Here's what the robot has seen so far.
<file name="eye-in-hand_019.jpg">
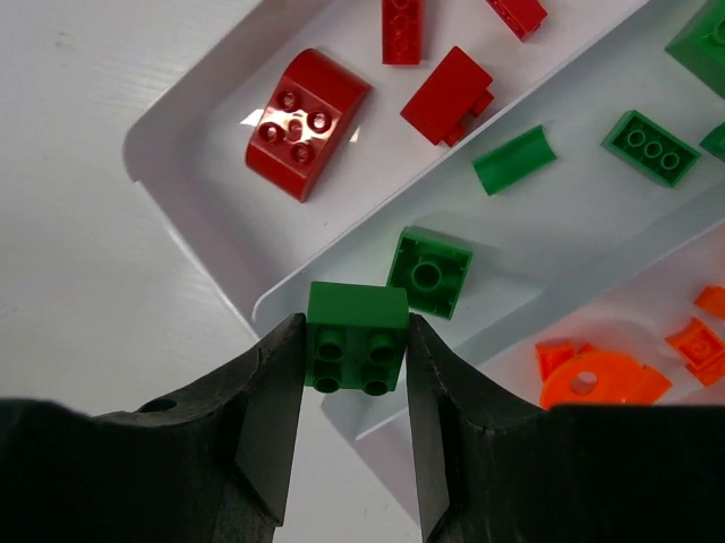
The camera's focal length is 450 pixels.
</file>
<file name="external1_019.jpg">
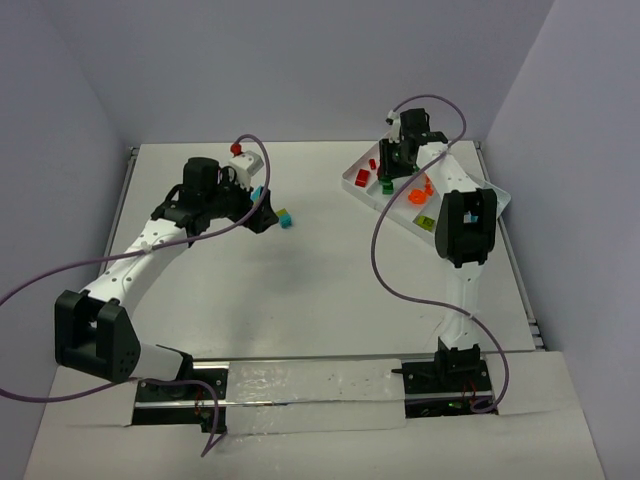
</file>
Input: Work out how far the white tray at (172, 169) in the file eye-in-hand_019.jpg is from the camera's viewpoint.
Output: roughly 0.213 m
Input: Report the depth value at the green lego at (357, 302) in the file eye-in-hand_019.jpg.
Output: roughly 0.136 m
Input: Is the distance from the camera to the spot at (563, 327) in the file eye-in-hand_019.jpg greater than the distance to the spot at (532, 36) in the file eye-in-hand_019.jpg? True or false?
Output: true
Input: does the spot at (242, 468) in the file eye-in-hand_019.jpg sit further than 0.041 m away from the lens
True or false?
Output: true
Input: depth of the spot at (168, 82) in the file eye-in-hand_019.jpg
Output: roughly 0.216 m
